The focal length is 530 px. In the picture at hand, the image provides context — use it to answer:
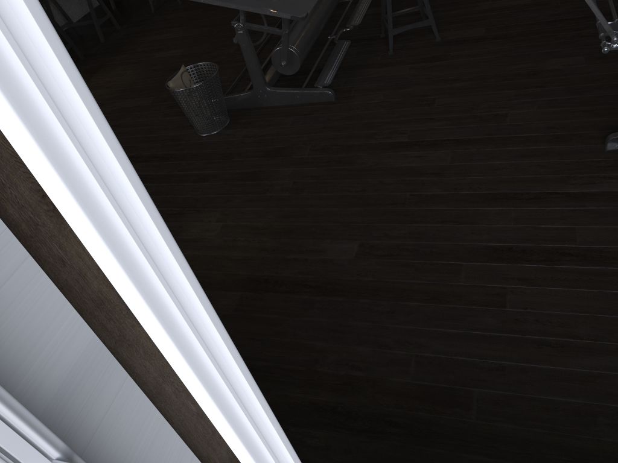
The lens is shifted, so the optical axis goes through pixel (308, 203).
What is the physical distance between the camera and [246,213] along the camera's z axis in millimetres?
2756

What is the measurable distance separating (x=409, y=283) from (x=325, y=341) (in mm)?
410

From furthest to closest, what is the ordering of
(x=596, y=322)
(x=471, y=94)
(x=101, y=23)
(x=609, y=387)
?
(x=101, y=23) → (x=471, y=94) → (x=596, y=322) → (x=609, y=387)

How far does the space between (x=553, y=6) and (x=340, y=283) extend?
8.86 ft

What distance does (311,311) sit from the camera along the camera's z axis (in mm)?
2148

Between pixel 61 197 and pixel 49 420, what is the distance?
560 millimetres

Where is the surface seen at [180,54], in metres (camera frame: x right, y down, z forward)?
(-1.16, -1.34, 4.80)

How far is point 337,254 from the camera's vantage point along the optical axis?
2359mm

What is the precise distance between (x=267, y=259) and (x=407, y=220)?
657 millimetres

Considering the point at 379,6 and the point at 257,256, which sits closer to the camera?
the point at 257,256

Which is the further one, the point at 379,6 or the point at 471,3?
the point at 379,6

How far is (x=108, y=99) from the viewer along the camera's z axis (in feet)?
14.5

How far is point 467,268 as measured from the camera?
83.3 inches

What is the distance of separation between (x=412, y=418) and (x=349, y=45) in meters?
2.98

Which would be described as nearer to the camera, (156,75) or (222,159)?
(222,159)

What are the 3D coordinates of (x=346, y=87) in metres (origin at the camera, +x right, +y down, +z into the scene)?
(0.25, -0.76, 3.52)

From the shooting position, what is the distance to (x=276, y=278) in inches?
92.1

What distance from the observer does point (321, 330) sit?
6.78ft

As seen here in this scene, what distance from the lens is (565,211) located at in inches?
87.0

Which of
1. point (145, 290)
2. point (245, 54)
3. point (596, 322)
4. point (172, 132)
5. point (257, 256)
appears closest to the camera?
point (145, 290)

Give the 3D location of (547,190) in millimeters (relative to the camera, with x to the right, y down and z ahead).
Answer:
(1041, -59, 2337)

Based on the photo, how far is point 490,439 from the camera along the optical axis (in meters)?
1.60

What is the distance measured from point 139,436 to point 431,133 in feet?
7.85
